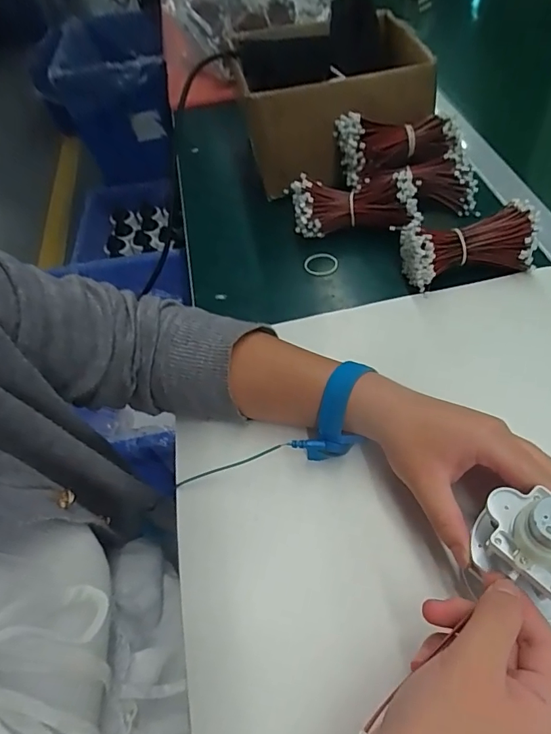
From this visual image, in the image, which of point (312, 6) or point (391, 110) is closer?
point (391, 110)

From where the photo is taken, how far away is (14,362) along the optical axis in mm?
277

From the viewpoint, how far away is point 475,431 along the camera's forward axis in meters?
0.243

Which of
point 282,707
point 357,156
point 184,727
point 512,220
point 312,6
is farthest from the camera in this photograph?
point 312,6

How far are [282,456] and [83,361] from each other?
14.3 centimetres

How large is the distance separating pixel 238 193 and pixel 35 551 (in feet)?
1.573

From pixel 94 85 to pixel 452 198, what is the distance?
1329mm

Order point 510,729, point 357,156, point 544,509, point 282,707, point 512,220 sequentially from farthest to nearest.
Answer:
1. point 357,156
2. point 512,220
3. point 282,707
4. point 544,509
5. point 510,729

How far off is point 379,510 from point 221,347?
0.518ft

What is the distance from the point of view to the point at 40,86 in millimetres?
2438

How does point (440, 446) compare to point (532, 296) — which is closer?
point (440, 446)

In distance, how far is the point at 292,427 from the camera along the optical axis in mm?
341

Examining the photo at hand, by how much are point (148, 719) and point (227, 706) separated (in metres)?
0.065

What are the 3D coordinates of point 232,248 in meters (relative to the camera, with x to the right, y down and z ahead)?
(-0.036, -0.120, 0.536)

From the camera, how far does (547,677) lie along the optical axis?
15.6 cm

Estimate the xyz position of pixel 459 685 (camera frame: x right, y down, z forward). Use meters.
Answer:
(0.076, 0.133, 0.157)

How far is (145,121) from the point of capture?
1568 mm

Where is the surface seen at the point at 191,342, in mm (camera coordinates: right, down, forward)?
(-54, -13, 346)

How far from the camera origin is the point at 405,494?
0.282 meters

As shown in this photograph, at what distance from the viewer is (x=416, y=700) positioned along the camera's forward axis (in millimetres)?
161

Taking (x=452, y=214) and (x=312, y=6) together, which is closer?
(x=452, y=214)

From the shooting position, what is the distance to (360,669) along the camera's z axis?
240 millimetres

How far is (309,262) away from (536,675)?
1.323 ft
